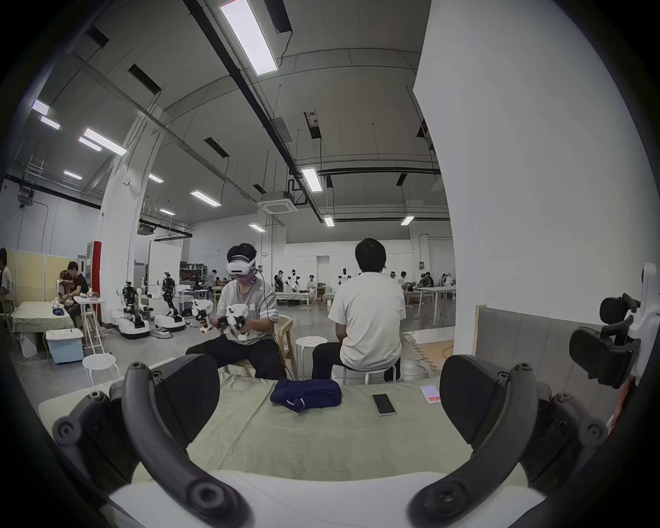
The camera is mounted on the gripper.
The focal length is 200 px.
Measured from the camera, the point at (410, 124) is 444.9 centimetres away.
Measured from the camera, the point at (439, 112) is 113.8 centimetres away.
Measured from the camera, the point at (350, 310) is 112.2 centimetres away.
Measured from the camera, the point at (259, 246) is 901.6 centimetres away.
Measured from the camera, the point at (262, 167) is 657.2 centimetres away.
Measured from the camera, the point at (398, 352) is 107.0 centimetres away.
